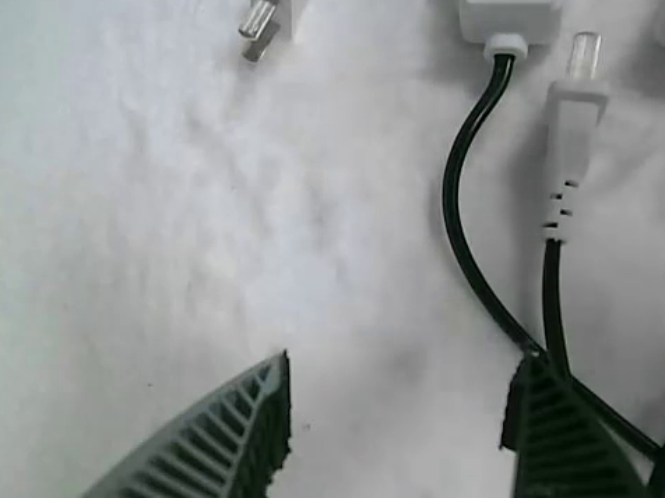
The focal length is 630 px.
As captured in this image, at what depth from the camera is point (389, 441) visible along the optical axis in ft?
0.480

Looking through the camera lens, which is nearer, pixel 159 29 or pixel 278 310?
pixel 278 310

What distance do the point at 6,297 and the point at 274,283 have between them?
8.0cm

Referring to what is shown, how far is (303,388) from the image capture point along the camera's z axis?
153 mm

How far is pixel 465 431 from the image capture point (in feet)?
0.469

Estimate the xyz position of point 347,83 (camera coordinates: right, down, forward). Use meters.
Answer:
(0.004, -0.044, 0.170)

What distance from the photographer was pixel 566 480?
0.093 metres

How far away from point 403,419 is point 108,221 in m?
0.097

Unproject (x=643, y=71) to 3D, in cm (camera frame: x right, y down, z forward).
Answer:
(7.3, -4.2, 15.2)

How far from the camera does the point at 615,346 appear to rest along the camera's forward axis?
14.0 cm

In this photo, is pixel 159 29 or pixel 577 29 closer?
pixel 577 29

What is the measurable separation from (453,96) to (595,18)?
0.125 feet

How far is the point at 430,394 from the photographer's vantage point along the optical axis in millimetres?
146

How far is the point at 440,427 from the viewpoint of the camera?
0.144m

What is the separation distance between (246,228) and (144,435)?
5.9 centimetres

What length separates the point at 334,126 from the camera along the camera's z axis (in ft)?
0.550

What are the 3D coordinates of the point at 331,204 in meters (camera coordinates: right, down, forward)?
(0.000, -0.011, 0.163)

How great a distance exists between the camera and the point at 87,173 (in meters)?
0.182

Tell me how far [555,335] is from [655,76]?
66mm

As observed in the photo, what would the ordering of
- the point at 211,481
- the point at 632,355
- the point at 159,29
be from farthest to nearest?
1. the point at 159,29
2. the point at 632,355
3. the point at 211,481

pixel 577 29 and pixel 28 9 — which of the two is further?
pixel 28 9

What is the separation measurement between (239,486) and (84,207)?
0.113 metres

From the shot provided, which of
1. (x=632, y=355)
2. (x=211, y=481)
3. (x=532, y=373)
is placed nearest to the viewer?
(x=211, y=481)
